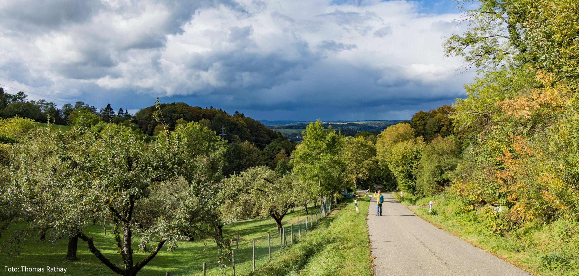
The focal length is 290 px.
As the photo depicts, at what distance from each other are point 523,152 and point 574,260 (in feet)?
16.3

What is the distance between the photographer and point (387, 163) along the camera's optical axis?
59781mm

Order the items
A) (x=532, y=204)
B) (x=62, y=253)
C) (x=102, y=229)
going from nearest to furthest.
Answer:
(x=532, y=204), (x=62, y=253), (x=102, y=229)

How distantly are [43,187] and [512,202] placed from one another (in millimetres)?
19002

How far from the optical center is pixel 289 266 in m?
13.0

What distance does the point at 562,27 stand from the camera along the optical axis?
9.72 metres

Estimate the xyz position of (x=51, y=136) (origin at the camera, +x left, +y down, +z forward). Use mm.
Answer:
(14172, -61, 17266)

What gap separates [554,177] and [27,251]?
26.7 meters

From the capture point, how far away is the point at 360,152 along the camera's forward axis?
194 ft

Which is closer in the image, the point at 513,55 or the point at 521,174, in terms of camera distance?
the point at 521,174

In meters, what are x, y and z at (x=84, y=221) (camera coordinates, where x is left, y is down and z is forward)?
(6.57, 2.67, 9.28)

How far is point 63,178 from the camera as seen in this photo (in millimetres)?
10406

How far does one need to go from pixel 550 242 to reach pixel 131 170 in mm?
14880

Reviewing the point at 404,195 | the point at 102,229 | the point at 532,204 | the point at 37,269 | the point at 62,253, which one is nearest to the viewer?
the point at 532,204

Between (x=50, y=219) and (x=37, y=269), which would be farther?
(x=37, y=269)

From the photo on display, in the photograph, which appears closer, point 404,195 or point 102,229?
point 102,229

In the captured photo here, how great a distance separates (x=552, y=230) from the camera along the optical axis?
34.9ft

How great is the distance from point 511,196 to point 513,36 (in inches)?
379

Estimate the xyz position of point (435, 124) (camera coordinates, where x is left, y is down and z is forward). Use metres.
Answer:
(-36.15, -3.27, 71.56)

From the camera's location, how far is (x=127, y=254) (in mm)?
10438

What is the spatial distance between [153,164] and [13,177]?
451 centimetres

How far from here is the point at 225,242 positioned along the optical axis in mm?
11805

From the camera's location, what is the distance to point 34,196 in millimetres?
10305
